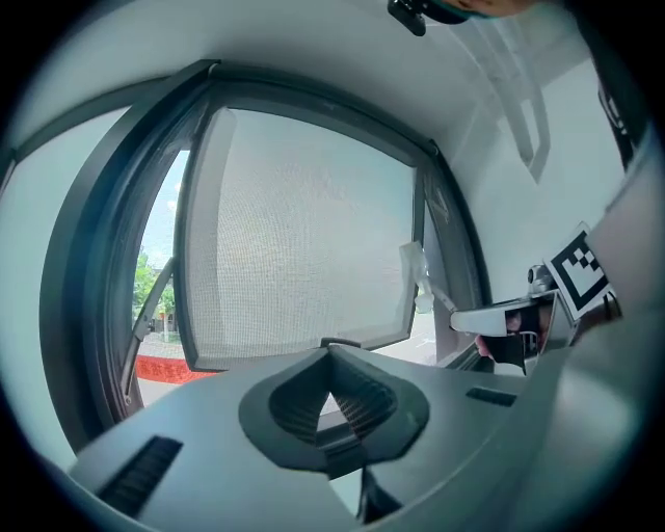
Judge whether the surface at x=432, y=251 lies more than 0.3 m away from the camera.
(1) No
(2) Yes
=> 2
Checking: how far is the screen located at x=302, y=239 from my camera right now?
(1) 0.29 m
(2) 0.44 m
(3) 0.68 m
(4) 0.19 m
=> 2
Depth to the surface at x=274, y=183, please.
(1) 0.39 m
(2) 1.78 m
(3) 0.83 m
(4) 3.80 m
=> 1
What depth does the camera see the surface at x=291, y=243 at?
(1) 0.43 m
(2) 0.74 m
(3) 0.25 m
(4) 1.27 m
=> 1
